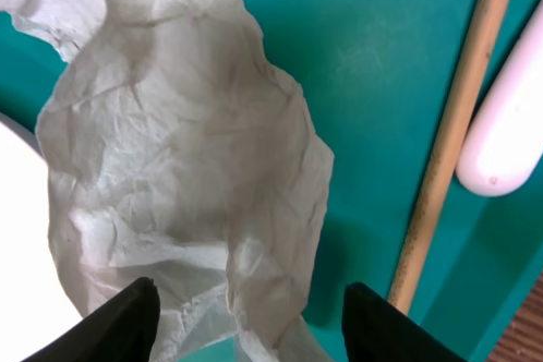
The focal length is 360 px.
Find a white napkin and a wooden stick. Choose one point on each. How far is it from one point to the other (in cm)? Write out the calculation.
White napkin: pixel (189, 158), depth ~ 9.5 cm
Wooden stick: pixel (492, 3), depth ~ 9.7 cm
Gap across the image ~ 9.4 cm
Depth gap = 9.7 - 9.5 = 0.2 cm
Distance = sqrt(gap across the image**2 + depth gap**2) = sqrt(9.4**2 + 0.2**2) = 9.4 cm
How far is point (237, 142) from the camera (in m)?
0.095
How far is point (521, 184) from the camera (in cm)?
11.0
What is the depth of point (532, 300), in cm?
12.6
